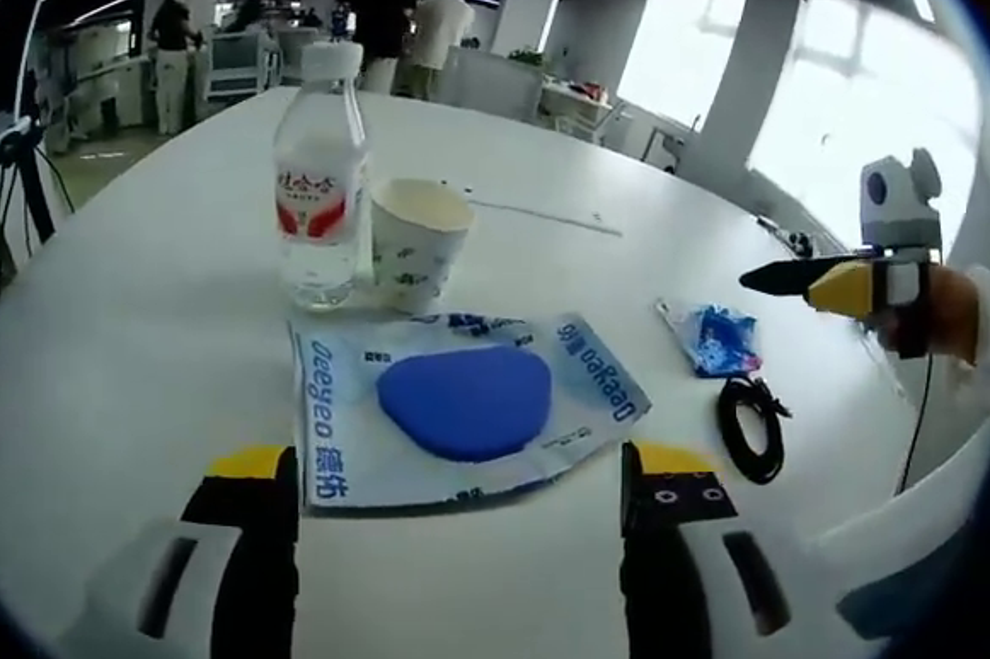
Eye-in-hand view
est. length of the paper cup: 3.7 inches
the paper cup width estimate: 2.2 inches
